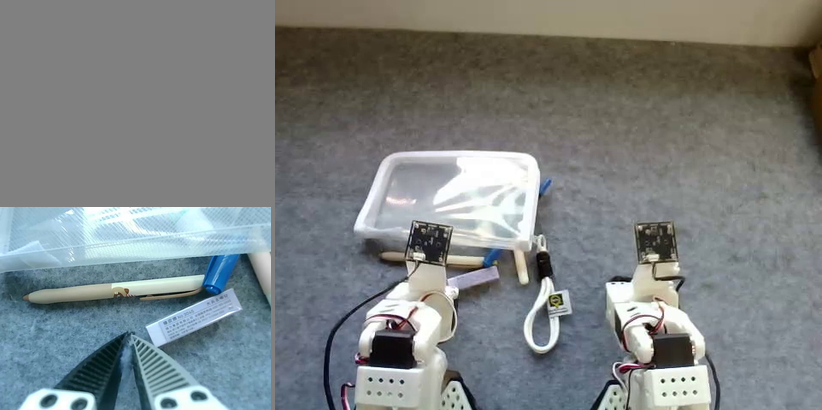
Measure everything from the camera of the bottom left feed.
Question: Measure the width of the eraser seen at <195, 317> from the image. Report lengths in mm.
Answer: 16 millimetres

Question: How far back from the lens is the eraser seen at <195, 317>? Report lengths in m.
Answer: 0.123 metres

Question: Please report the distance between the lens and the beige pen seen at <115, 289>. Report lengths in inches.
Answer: 5.2 inches

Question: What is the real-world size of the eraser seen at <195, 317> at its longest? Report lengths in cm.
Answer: 6.1 centimetres

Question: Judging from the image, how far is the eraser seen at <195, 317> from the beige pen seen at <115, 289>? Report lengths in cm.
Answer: 5.7 centimetres

